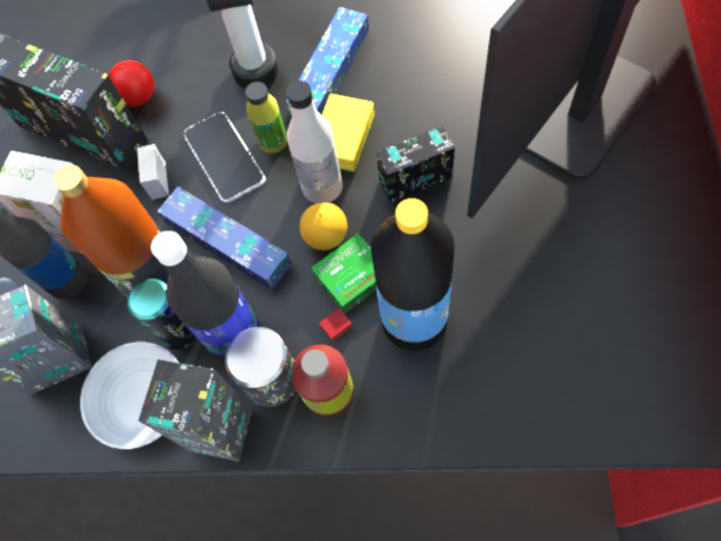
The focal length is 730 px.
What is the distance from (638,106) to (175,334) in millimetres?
736

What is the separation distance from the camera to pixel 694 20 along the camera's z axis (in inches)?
43.54

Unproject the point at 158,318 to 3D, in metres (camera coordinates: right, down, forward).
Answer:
(-0.243, 0.058, 0.874)

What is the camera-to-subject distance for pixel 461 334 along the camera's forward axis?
0.967 m

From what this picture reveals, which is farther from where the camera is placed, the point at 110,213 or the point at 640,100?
the point at 640,100

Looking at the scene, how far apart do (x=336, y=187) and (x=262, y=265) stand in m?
0.157

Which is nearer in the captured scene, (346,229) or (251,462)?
(251,462)

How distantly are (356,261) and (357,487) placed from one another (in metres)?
0.948

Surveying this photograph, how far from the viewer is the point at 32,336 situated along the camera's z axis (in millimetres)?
847

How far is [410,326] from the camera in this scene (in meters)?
0.870

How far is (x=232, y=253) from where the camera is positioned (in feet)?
3.270

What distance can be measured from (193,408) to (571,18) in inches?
22.92

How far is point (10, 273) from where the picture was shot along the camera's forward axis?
1053mm

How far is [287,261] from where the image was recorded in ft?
3.304

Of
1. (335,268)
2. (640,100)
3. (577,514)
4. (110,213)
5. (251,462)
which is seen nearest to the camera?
(110,213)

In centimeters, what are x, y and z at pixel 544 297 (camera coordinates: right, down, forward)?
(24.5, 3.5, 97.9)

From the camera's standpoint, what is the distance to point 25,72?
98.6 centimetres

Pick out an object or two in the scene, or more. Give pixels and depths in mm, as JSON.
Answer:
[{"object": "can", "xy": [260, 366], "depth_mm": 855}, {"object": "box", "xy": [333, 56], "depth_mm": 1118}, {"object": "block", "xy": [336, 325], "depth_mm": 968}]
